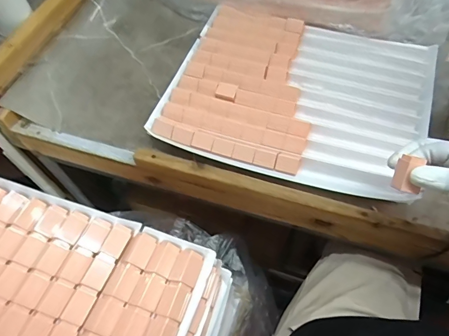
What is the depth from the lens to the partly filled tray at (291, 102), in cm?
57.7
